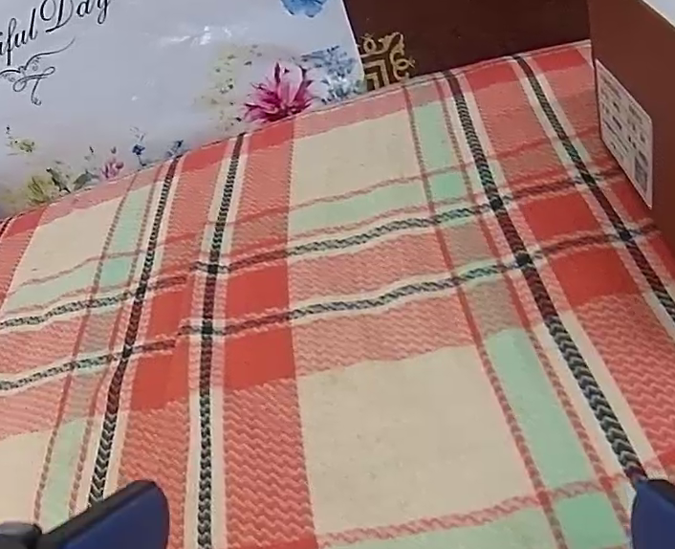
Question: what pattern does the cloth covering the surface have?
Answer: plaid, with red, cream, green and black

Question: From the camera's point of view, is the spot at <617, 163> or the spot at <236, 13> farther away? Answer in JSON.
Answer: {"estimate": "spot at <236, 13>"}

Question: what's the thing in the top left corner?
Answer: a pale bag or sheet with flowers and script lettering

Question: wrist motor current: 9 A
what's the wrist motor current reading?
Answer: The wrist motor current is 9 A.

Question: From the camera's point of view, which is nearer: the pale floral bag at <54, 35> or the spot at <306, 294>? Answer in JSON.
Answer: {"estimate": "spot at <306, 294>"}

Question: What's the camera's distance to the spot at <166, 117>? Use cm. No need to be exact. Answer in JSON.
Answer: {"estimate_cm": 51}

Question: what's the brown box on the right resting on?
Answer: the plaid cloth

